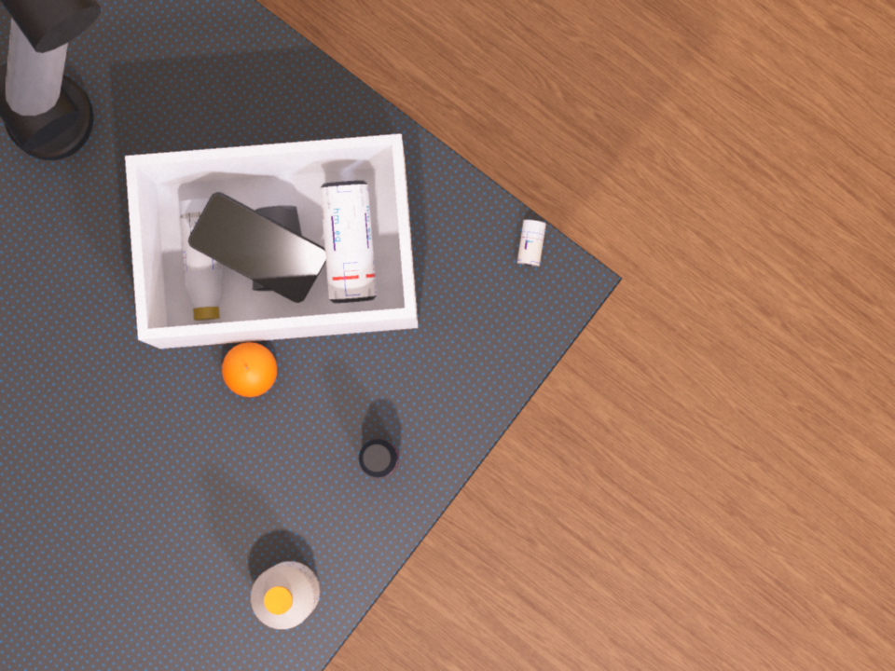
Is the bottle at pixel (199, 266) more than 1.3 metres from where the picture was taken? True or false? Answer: true
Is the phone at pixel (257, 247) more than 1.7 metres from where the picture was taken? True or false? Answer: true
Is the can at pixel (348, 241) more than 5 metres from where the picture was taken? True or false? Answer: false
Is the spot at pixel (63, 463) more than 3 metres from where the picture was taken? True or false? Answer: false
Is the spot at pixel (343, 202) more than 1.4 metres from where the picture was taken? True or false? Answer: true
